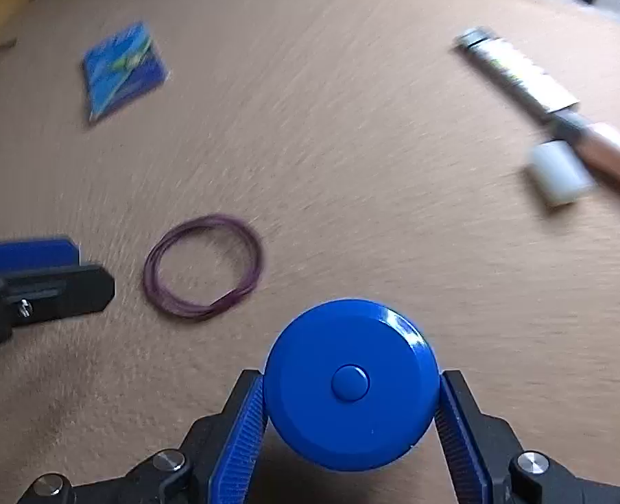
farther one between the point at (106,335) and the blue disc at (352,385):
the point at (106,335)
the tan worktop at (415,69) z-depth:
0.224 m
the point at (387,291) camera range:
0.164 m
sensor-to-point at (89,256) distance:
0.199 m
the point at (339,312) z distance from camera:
0.117 m
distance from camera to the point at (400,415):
0.104 m
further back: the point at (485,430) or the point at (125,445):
the point at (125,445)
